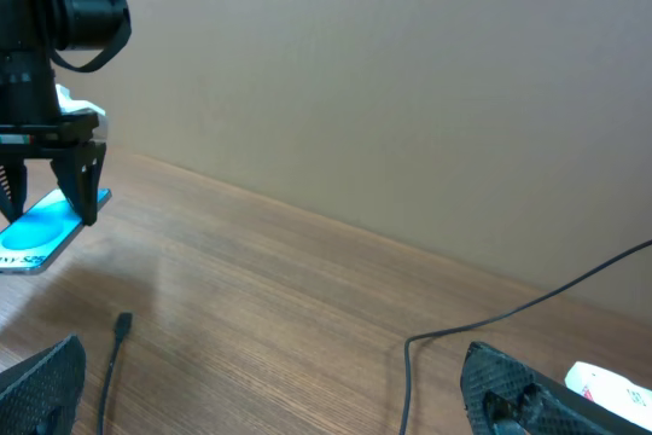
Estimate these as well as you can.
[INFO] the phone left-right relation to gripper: left
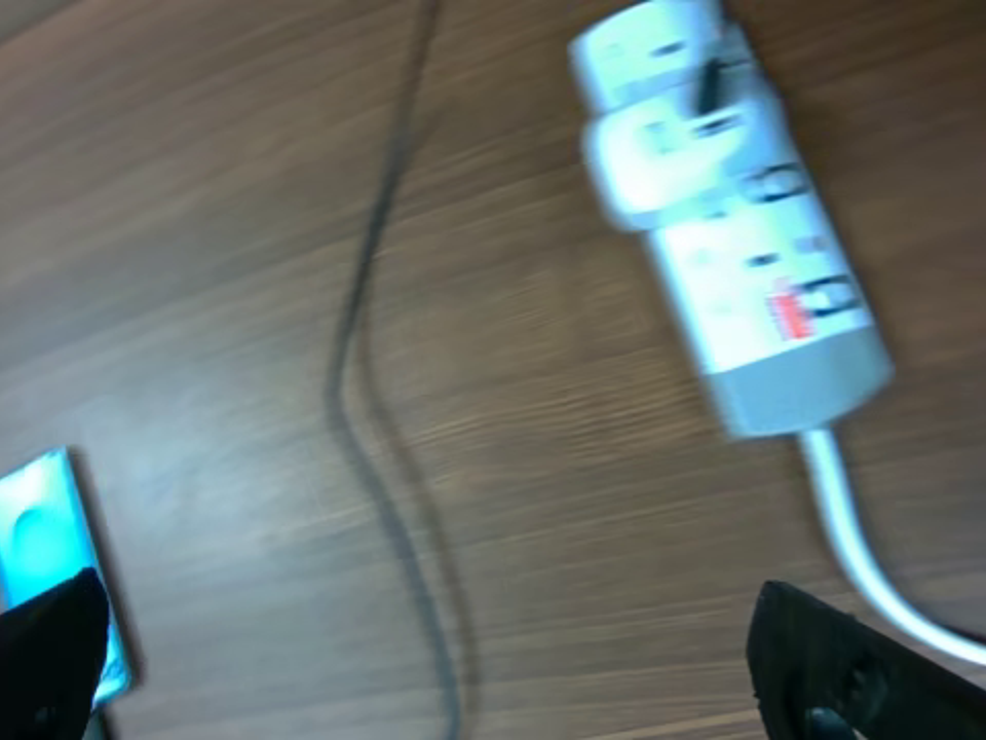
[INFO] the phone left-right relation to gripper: left
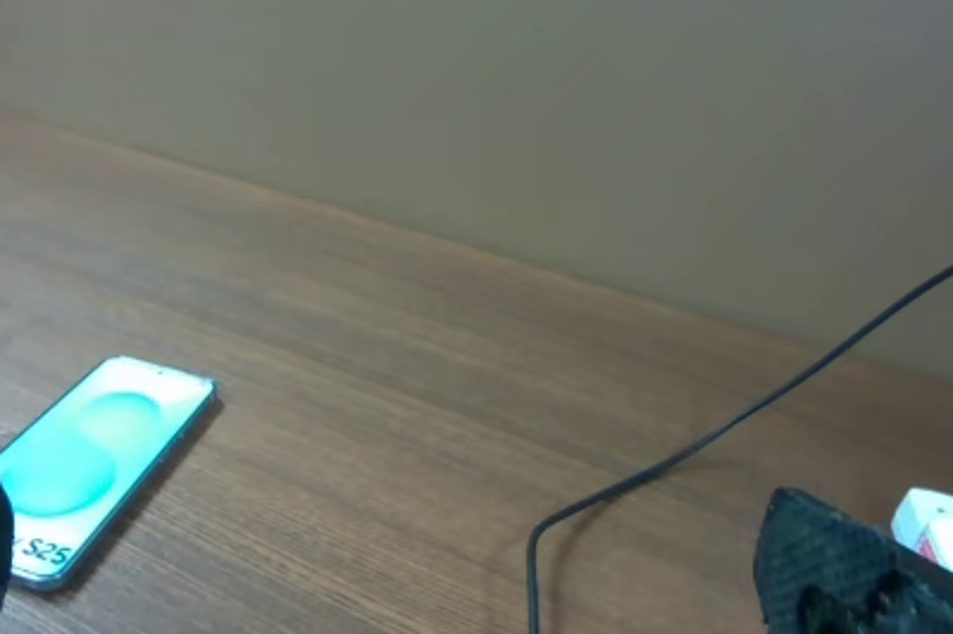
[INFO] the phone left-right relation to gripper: left
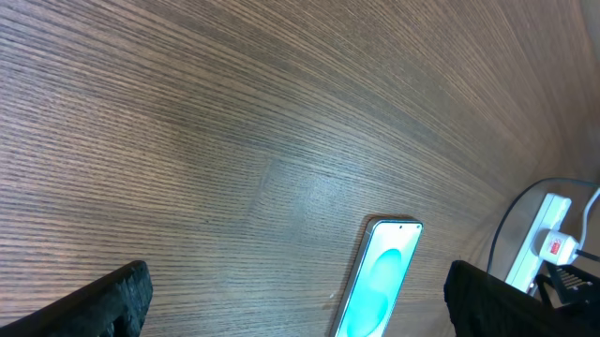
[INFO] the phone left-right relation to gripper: right
